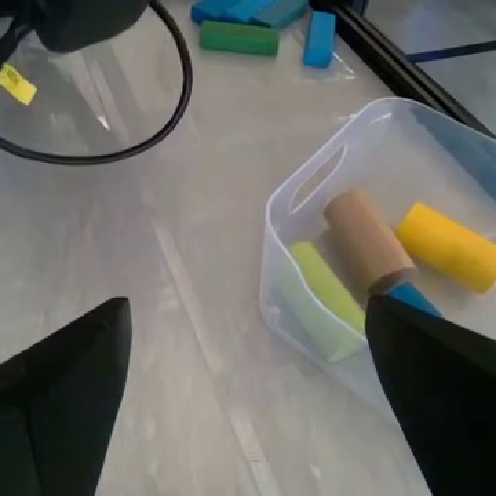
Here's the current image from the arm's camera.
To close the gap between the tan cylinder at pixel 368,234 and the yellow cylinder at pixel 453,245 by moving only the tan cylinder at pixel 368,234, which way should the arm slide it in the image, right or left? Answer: right
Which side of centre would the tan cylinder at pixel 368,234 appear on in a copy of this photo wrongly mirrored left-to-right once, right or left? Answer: left
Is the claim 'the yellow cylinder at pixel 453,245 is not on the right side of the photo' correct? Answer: no
